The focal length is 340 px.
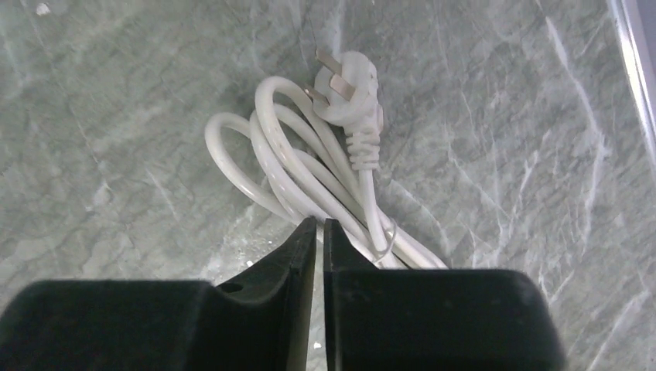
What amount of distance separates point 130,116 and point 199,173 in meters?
0.042

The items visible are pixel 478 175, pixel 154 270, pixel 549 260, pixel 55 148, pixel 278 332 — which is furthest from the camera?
pixel 549 260

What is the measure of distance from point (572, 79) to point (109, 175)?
269 mm

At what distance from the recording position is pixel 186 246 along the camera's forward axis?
180 mm

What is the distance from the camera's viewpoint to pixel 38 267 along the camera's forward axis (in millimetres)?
167

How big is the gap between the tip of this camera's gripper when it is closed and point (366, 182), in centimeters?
3.6

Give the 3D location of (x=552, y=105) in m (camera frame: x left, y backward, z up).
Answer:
(-0.136, -0.206, 0.049)

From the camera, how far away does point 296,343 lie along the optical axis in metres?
0.106

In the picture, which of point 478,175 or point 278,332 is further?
point 478,175

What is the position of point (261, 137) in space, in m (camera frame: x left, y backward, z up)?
(0.033, -0.154, 0.021)

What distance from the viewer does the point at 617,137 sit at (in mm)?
222

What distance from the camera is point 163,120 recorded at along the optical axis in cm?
16.4

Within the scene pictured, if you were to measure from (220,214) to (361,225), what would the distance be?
0.076m

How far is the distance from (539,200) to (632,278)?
0.115 meters

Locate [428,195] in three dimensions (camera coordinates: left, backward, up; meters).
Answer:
(-0.057, -0.203, -0.007)

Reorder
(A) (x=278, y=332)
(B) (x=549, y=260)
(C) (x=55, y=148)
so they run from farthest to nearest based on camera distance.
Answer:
(B) (x=549, y=260) > (C) (x=55, y=148) > (A) (x=278, y=332)

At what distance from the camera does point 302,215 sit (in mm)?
171

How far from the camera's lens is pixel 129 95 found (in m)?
0.159

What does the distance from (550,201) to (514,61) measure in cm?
9.5

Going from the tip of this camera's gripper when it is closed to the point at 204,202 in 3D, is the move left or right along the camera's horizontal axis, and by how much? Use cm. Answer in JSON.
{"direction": "left", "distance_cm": 6.3}

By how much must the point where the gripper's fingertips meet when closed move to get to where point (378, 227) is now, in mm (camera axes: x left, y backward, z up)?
(-29, -23, -4)

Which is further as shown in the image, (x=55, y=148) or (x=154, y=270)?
(x=154, y=270)

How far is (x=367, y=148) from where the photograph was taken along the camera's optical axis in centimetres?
16.7

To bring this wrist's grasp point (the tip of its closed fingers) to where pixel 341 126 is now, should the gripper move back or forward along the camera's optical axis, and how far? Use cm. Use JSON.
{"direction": "forward", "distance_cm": 2.9}

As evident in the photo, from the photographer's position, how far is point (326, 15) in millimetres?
169

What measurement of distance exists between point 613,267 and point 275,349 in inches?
11.16
